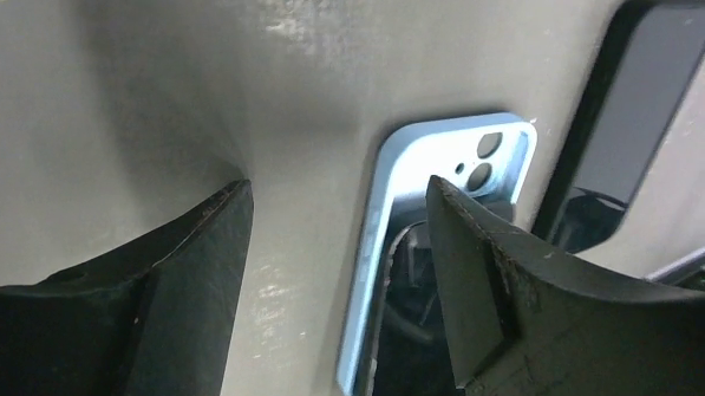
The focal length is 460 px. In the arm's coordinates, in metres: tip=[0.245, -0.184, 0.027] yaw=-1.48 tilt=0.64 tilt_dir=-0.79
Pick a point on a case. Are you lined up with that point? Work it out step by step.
Case: pixel (451, 160)
Spot straight below the gripper: (314, 167)
Error right in the picture ≈ 0.060 m
Error up in the picture ≈ -0.013 m
Picture right, in the arm's axes = (cos(yaw), sin(yaw)) = (cos(-1.48), sin(-1.48)) = (0.091, -0.996)
Picture up, in the arm's axes = (-sin(yaw), cos(yaw)) = (0.996, 0.091)
Move = error right * picture right + error up * picture up = 0.060 * (0.091, -0.996) + (-0.013) * (0.996, 0.091) = (-0.007, -0.061) m
Goal = tip + move = (0.245, -0.184) + (-0.007, -0.061) = (0.238, -0.245) m
Distance to move = sqrt((-0.007)^2 + (-0.061)^2) = 0.061 m
Lined up (within 0.02 m)? 0.061 >= 0.02, so no
